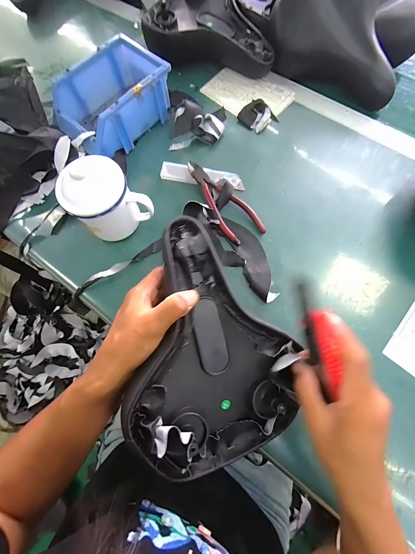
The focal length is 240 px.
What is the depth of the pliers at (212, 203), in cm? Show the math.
Edge pixels: (195, 163), (261, 233)
Actual size across the line of sight ≈ 14.8 cm
Apparent size = √((261 − 195)² + (233 − 163)²) = 96 px
Distance from the camera = focal length × actual size / apparent size = 240 × 14.8 / 96 = 37.0 cm
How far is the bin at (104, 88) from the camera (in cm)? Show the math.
Edge pixels: (69, 137), (162, 58)
Actual size across the line of sight ≈ 20.0 cm
Apparent size = √((162 − 69)² + (137 − 58)²) = 122 px
Distance from the camera = focal length × actual size / apparent size = 240 × 20.0 / 122 = 39.3 cm
